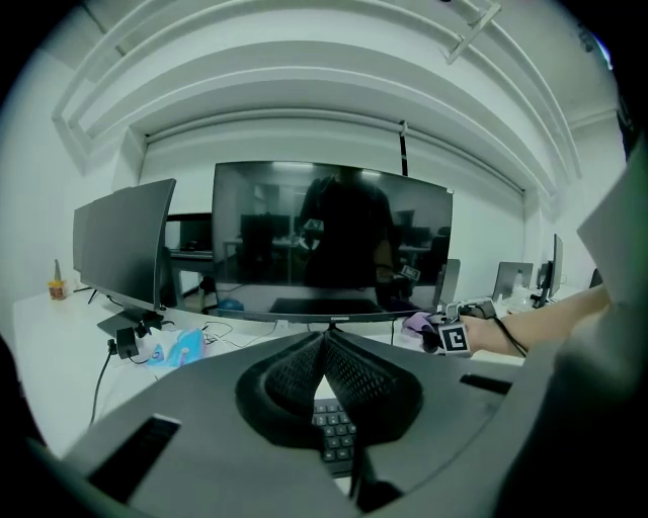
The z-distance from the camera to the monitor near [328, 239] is 0.344 m.
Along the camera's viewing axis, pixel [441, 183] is 0.822 m out.
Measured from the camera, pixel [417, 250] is 0.372 m away.
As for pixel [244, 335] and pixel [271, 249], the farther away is pixel [244, 335].
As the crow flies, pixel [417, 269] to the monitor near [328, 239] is 0.259 m.
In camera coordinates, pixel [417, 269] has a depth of 0.381 m.
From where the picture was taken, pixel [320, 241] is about 0.343 m away.
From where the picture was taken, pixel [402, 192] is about 0.342 m away.
